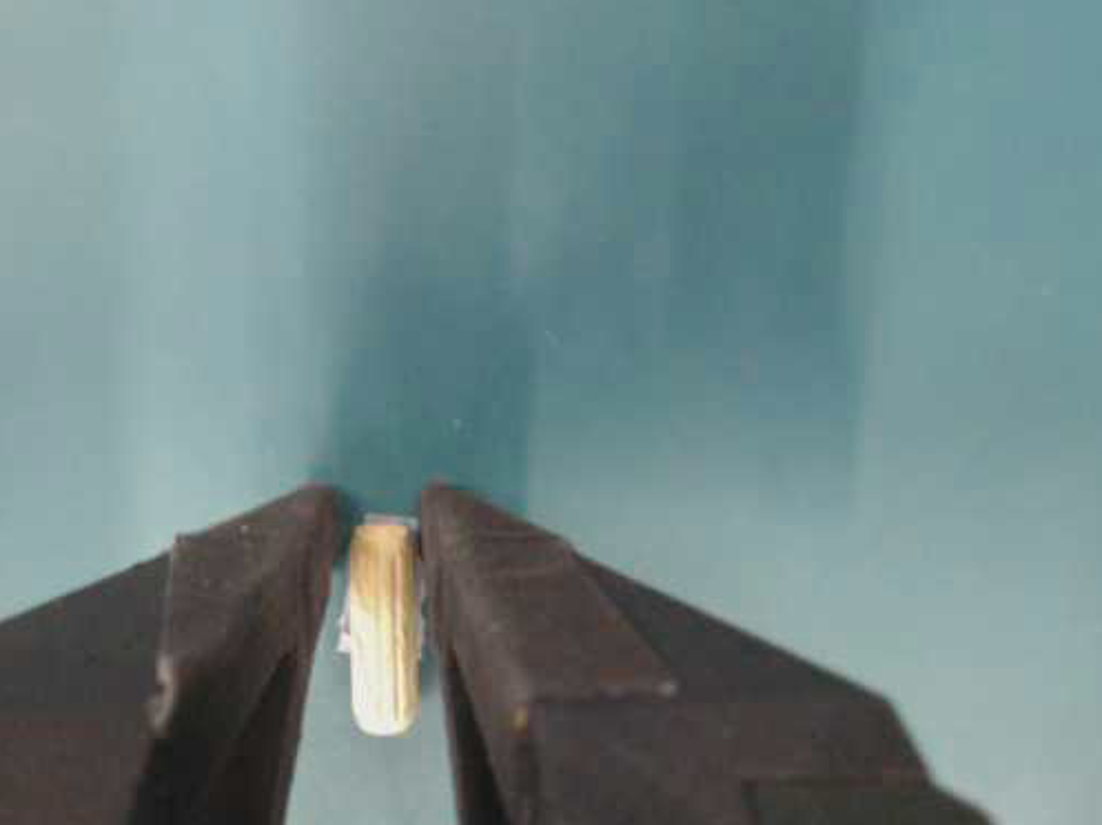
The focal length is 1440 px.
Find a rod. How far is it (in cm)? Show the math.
Position in the image: (382, 624)
Endpoints: (382, 515), (382, 737)
Span in the image = 737 - 515 = 222 px
Actual span ≈ 2.9 cm
Distance from the camera = focal length · actual span / span in the image = 1440 · 2.9 / 222 = 18.8 cm
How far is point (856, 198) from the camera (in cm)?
17.5
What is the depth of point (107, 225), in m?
0.179
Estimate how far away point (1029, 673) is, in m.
0.188
